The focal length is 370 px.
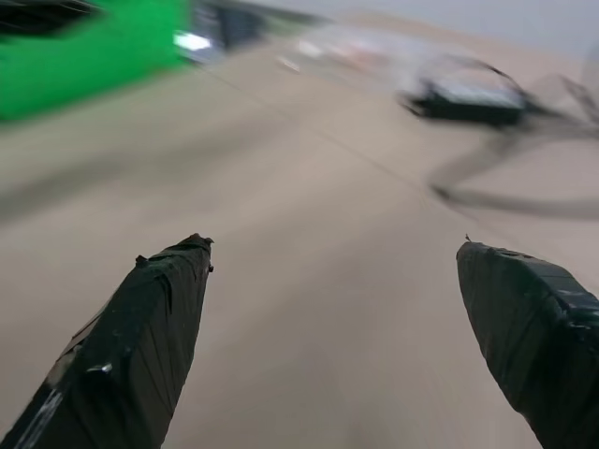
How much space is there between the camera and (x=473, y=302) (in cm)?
9.2

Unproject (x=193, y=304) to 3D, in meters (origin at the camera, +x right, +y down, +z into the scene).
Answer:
(-0.024, 0.019, 0.087)

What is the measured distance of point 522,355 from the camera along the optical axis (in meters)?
0.071

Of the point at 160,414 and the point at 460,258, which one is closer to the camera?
the point at 160,414

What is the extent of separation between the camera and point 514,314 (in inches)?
2.90

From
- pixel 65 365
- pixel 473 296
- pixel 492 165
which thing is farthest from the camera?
pixel 492 165

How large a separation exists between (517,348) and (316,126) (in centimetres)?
36.5

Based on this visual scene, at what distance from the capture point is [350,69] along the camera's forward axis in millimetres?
505

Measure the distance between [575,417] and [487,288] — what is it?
0.099 feet

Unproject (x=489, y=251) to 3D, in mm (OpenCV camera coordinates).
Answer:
(46, 6, 86)

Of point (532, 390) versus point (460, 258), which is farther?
point (460, 258)

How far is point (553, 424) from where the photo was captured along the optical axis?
6.4 centimetres

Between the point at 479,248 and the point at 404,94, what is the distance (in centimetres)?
40.3

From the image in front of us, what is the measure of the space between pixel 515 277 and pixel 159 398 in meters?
0.073

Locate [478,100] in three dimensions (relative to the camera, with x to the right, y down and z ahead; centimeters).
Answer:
(19.4, -13.0, 38.5)

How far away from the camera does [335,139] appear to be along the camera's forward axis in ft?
1.272

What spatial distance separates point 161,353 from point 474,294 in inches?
2.89

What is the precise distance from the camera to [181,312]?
77mm

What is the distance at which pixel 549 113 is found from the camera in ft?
1.315

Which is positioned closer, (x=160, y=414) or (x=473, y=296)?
(x=160, y=414)

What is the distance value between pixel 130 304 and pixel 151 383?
14mm

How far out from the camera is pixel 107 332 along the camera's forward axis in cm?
5.8

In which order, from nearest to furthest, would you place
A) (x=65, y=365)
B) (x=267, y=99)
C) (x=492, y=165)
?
(x=65, y=365) → (x=492, y=165) → (x=267, y=99)
